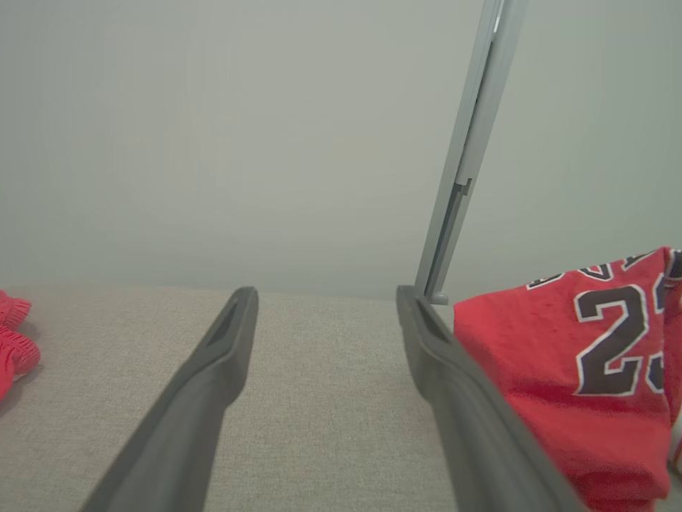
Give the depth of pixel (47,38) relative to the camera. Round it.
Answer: 0.50 meters
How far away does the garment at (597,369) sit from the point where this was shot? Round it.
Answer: 0.22 meters
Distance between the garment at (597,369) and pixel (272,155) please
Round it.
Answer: 0.55 meters
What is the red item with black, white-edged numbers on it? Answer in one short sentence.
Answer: It looks like a folded sports jersey.
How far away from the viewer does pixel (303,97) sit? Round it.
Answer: 0.59 meters
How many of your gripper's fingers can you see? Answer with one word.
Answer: Two
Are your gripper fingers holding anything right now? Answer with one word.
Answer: No
